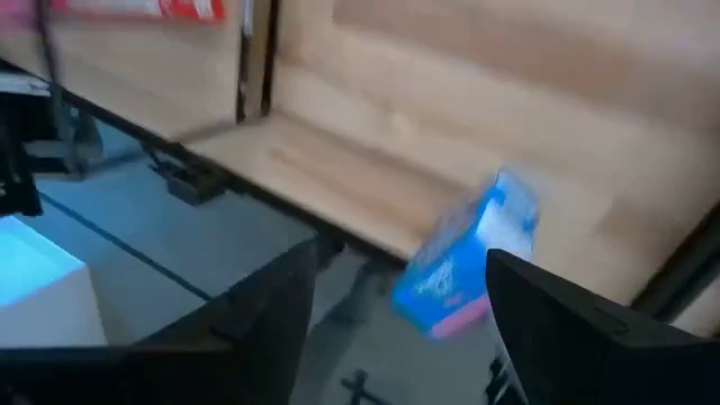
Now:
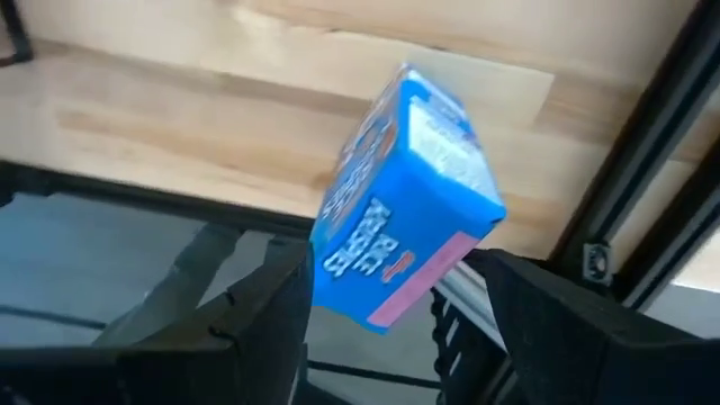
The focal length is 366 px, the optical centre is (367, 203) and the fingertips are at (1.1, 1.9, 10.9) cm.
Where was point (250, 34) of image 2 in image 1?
[401, 130]
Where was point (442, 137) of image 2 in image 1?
[502, 227]
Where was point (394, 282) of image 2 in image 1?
[448, 306]
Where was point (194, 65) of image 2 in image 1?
[358, 141]
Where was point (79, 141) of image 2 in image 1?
[273, 167]
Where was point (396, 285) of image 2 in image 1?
[452, 310]
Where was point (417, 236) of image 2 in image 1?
[471, 285]
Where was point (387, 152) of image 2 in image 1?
[462, 230]
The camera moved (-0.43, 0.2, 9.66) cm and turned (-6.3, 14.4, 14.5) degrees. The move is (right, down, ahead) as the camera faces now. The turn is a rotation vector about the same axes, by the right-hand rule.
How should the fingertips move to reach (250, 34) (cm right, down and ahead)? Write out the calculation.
Same point in image 1: (401, 130)
Lens distortion: small
Corrected for the turn = (401, 130) rotated by (6.3, -14.4, -14.5) degrees = (283, 91)
Shift in y = 91 - 34 = 57 px
Pixels from centre = 91 - 203 = -112 px
Depth = (focal length * move down - pixels from centre * move ahead) / shift = (366 * 0.2 - (-112) * 9.66) / 57 = (73.2 - (-1081.92)) / 57 = 1155.12 / 57 = 20.3 cm
Right of the camera = (x - centre x) * depth / focal length = (250 - 367) * 20.3 / 366 = -6.5 cm
Down from the camera = (y - centre y) * depth / focal length = (34 - 203) * 20.3 / 366 = -9.4 cm
Offset = (right, down, depth) - fingertips = (-6.5, -9.4, 20.3) - (1.1, 1.9, 10.9) = (-7.6, -11.3, 9.4) cm
If I closed now, would that point be between the fingertips? no
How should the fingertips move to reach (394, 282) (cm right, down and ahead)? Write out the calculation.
Same point in image 1: (448, 306)
Lens distortion: small
Corrected for the turn = (448, 306) rotated by (6.3, -14.4, -14.5) degrees = (372, 251)
Shift in y = 251 - 282 = -31 px
Pixels from centre = 251 - 203 = 48 px
Depth = (focal length * move down - pixels from centre * move ahead) / shift = (366 * 0.2 - 48 * 9.66) / (-31) = (73.2 - 463.68) / (-31) = -390.48 / (-31) = 12.6 cm
Right of the camera = (x - centre x) * depth / focal length = (394 - 367) * 12.6 / 366 = 0.9 cm
Down from the camera = (y - centre y) * depth / focal length = (282 - 203) * 12.6 / 366 = 2.7 cm
Offset = (right, down, depth) - fingertips = (0.9, 2.7, 12.6) - (1.1, 1.9, 10.9) = (-0.2, 0.8, 1.7) cm
If I closed now, would that point be between the fingertips? maybe
